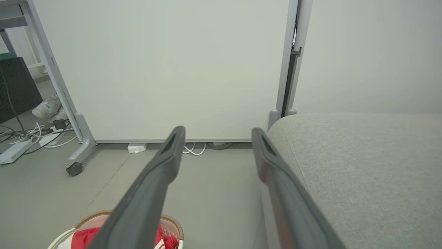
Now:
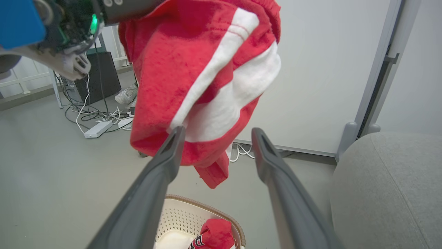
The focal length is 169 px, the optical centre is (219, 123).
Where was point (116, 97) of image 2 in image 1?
[33, 111]
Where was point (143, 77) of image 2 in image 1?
moved
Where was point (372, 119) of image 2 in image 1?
[289, 105]
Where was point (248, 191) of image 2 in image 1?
[193, 188]
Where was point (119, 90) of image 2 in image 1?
[40, 101]
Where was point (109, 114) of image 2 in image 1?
[28, 132]
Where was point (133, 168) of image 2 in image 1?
[61, 190]
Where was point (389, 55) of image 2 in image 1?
[294, 49]
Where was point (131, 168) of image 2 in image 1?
[60, 190]
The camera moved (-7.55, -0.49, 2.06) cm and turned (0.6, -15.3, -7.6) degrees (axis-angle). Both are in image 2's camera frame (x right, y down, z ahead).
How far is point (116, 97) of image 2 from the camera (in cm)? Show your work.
Match in image 1: (33, 111)
Lens distortion: too large to triangulate
Estimated depth ≈ 140.5 cm
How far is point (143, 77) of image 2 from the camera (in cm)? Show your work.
Match in image 1: it moved, so can't triangulate
Estimated depth ≈ 10.5 cm
